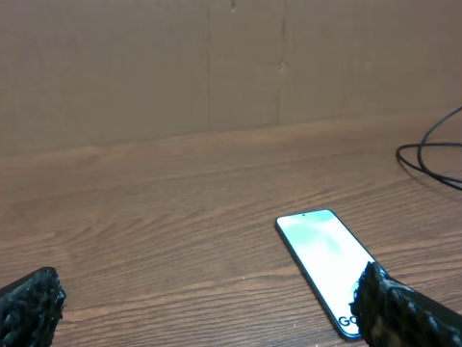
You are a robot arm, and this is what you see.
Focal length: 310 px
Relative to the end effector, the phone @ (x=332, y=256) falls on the right.
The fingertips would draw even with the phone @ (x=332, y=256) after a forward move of 18 centimetres.
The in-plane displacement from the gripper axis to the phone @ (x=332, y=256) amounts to 12 centimetres right and 14 centimetres down.
